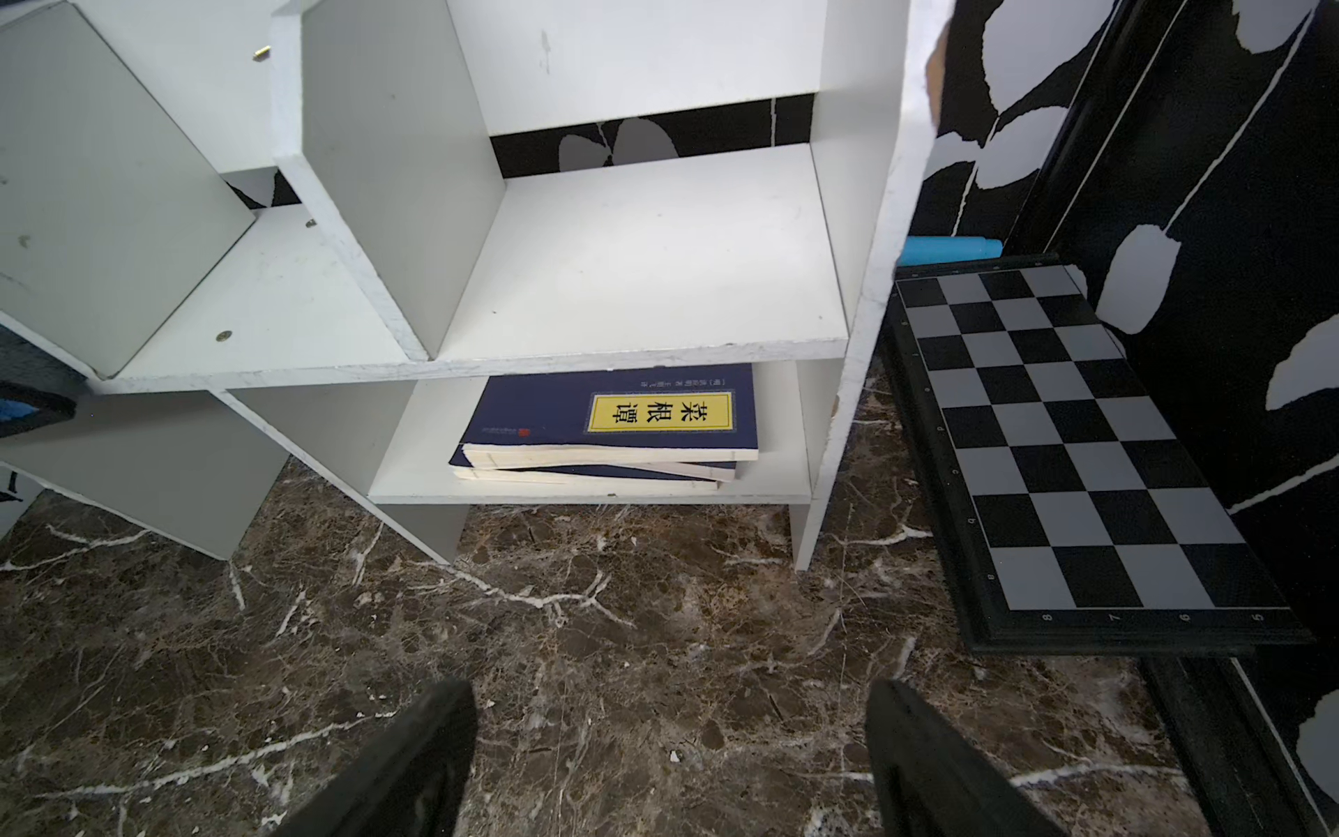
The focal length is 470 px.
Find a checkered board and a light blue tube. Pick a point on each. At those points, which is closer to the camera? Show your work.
Checkered board: at (1095, 550), depth ≈ 32.6 cm
Light blue tube: at (927, 248), depth ≈ 55.6 cm
Compare the depths: 32.6 < 55.6
Closer: checkered board
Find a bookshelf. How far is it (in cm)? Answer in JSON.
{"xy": [434, 274], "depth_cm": 21.8}
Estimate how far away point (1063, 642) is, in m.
0.305
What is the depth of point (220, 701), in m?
0.391
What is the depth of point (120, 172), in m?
0.248
